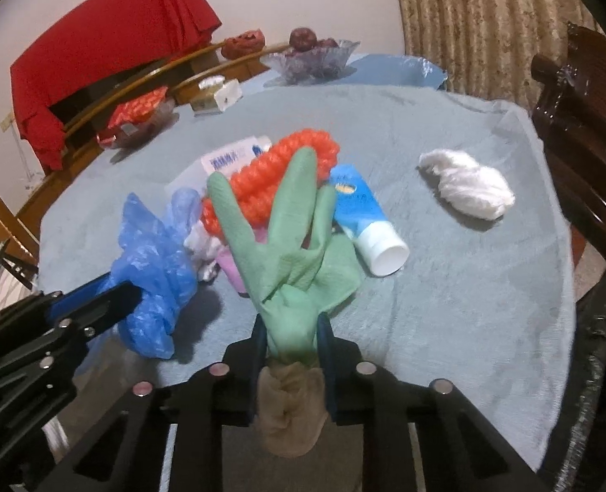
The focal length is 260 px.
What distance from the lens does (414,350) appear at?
0.409 ft

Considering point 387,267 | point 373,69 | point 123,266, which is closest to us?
point 123,266

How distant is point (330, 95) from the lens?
391mm

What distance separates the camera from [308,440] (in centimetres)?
8.3

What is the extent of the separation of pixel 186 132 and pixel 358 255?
51.2 cm

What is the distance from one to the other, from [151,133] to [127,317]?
643 mm

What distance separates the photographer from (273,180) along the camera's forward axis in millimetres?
169

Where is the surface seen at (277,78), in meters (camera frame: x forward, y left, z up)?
(0.680, 0.074, 0.529)

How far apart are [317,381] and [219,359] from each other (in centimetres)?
8.1

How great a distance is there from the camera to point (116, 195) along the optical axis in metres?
0.379

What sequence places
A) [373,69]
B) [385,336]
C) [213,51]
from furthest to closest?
[213,51] → [373,69] → [385,336]

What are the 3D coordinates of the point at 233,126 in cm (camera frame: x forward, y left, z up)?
(42.3, 12.6, 22.1)

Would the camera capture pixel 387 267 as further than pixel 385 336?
Yes

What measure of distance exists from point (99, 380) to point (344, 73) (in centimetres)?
75.6

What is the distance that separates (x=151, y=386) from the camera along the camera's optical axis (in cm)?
6.3

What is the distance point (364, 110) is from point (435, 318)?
31.3cm

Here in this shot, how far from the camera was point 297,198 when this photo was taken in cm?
14.6

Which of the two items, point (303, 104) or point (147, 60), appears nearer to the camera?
point (303, 104)

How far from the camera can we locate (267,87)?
2.013 ft

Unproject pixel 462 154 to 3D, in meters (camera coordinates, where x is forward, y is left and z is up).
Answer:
(0.173, -0.133, 0.076)

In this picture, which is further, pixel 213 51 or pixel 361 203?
pixel 213 51

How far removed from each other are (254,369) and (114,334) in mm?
180

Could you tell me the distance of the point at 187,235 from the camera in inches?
6.49
